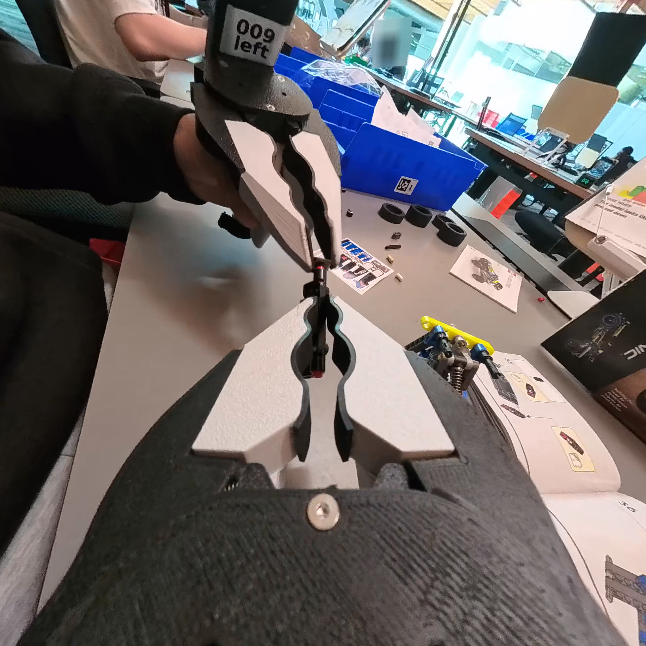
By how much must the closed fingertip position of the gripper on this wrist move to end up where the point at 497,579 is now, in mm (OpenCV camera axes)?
(27, 54, -111)

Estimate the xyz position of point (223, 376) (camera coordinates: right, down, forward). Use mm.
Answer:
(-31, 17, 83)

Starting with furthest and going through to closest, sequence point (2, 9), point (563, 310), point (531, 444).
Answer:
point (2, 9) > point (563, 310) > point (531, 444)

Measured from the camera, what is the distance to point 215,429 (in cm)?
6.8

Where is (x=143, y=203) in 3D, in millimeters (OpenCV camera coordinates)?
(-185, -124, 279)

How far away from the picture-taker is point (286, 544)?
0.150 feet

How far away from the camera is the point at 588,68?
137.4 centimetres

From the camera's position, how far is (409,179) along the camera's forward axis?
19.95 inches

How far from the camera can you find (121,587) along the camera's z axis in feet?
0.134

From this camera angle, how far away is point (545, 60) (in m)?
4.266

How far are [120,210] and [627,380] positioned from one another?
0.561 m

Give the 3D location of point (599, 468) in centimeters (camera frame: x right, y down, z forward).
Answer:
(21.9, 11.5, 21.4)

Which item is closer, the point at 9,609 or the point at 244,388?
the point at 244,388

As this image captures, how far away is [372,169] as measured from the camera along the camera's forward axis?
1.558 ft

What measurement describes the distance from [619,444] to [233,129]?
0.420 metres

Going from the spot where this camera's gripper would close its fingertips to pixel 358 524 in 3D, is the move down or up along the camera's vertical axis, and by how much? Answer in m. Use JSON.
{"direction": "down", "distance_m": 0.050}

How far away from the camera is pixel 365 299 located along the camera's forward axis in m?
0.289

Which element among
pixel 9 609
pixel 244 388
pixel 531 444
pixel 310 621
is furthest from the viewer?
pixel 531 444

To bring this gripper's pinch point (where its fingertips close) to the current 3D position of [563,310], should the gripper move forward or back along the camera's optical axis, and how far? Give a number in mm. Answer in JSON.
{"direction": "forward", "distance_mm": 272}

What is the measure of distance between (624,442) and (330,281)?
0.330 metres

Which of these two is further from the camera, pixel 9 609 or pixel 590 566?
pixel 590 566

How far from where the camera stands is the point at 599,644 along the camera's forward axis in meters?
0.039

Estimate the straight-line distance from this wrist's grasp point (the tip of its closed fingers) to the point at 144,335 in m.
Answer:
0.127

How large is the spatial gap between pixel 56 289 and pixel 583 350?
486 millimetres

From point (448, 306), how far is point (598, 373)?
0.541 ft

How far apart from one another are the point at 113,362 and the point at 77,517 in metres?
0.080

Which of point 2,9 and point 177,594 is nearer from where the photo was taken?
point 177,594
